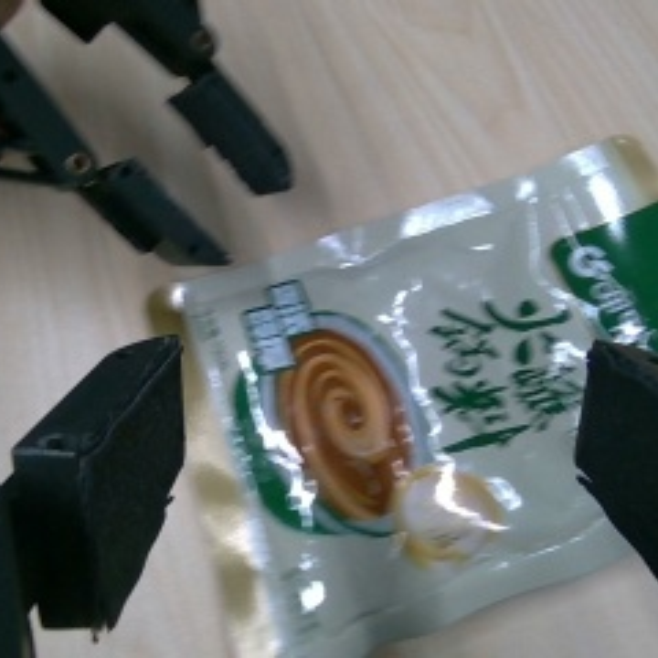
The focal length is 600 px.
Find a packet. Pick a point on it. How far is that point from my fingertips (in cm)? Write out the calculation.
Where the fingertips would meet: at (369, 374), depth ≈ 11.2 cm
Packet: at (393, 344), depth ≈ 20.0 cm
Ahead = object depth - fingertip depth = 20.0 - 11.2 = 8.8 cm
Right of the fingertips ≈ 1.5 cm
Down from the fingertips ≈ -0.4 cm
Total distance = √(ahead² + right² + down²) = √(8.8² + 1.5² + (-0.4)²) = 8.9 cm
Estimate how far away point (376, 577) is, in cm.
17.3
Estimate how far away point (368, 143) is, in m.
0.23
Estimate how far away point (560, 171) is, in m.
0.22
